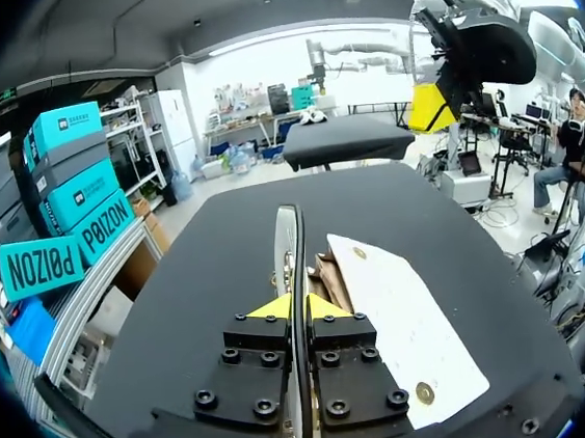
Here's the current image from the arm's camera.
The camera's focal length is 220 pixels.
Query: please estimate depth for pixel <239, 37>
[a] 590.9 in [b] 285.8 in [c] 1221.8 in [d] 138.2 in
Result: [d] 138.2 in
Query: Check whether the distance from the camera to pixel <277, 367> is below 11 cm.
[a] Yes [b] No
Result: [a] Yes
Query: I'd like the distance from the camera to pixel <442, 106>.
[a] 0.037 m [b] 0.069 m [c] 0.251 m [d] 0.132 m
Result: [d] 0.132 m
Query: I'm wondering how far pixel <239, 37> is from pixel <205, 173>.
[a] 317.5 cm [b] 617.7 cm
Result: [a] 317.5 cm
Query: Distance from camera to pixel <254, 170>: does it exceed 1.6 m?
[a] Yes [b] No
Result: [a] Yes
